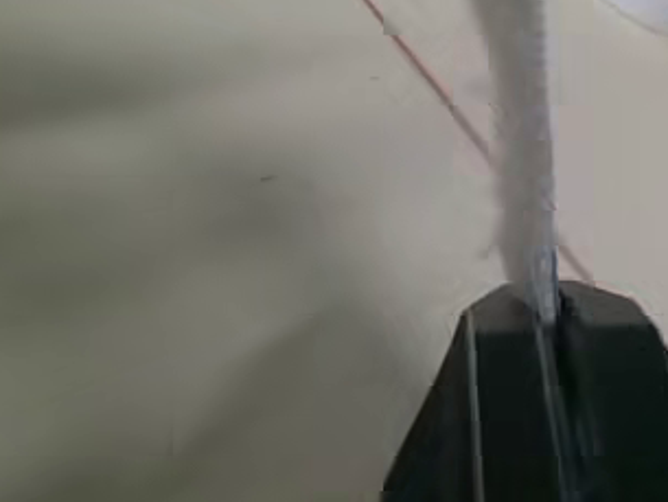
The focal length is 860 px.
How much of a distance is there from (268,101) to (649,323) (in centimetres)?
12.4

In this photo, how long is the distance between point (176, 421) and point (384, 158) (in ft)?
0.29

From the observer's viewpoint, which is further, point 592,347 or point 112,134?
point 112,134

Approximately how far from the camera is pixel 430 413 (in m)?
0.07

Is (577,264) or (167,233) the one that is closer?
(167,233)

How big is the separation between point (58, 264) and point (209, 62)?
63 mm

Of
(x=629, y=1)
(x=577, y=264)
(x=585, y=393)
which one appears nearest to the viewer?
(x=585, y=393)

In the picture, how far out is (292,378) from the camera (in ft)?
0.48

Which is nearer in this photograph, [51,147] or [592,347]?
[592,347]

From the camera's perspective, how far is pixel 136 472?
123 mm

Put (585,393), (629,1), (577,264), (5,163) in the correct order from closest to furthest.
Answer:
(585,393), (5,163), (577,264), (629,1)

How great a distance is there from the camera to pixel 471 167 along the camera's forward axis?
215mm

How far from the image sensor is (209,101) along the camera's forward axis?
0.575ft

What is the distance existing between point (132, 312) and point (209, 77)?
0.06 meters

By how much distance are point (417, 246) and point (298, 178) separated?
2.9cm

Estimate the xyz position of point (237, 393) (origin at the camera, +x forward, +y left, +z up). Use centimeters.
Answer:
(13.9, 1.5, -2.3)

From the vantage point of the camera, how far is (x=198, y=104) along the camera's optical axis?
0.567ft

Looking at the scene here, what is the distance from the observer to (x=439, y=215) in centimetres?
19.5

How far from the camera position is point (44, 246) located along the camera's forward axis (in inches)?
5.41

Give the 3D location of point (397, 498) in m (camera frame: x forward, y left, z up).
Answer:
(0.069, -0.005, -0.020)

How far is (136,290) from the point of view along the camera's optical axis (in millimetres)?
140

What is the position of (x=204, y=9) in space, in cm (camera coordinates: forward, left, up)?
(19.2, 2.7, 5.2)
